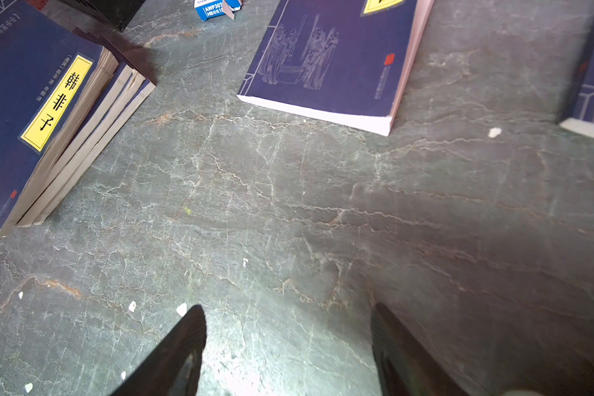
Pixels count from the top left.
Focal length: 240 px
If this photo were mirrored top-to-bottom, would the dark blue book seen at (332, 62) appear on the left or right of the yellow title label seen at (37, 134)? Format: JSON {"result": "right"}
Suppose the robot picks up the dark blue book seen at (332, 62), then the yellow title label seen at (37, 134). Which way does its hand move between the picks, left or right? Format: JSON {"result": "left"}
